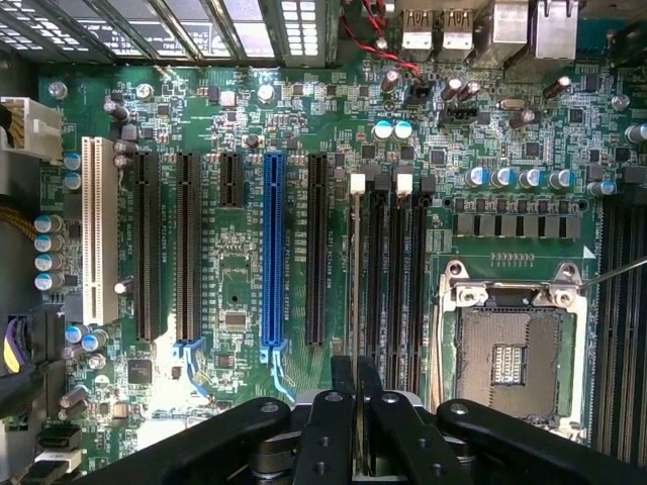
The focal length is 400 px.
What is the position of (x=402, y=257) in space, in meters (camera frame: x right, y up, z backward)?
(0.038, -0.005, -0.191)

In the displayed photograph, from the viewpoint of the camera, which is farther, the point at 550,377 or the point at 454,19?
the point at 550,377

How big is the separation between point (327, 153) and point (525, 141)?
0.096 metres

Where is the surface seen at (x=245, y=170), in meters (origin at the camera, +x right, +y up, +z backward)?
(-0.038, 0.037, -0.193)

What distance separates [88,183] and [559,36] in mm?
210

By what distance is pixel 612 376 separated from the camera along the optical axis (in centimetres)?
19.4

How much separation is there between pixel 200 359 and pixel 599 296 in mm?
200

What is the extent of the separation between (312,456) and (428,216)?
13.8 centimetres

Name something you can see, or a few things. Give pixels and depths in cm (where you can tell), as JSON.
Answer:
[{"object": "white slot clips", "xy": [356, 184], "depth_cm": 17.5}, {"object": "ram", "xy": [354, 274]}, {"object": "empty CPU socket", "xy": [511, 354], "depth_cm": 19.4}]

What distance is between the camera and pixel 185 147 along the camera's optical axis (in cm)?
19.2

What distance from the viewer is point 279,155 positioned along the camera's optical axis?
0.182 meters

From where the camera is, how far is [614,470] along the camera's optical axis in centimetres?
7.5

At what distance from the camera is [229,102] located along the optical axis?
0.190m

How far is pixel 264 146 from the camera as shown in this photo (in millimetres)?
192

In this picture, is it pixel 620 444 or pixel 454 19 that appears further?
pixel 620 444

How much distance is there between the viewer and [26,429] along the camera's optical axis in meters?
0.174

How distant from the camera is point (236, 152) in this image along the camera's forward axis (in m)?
0.191
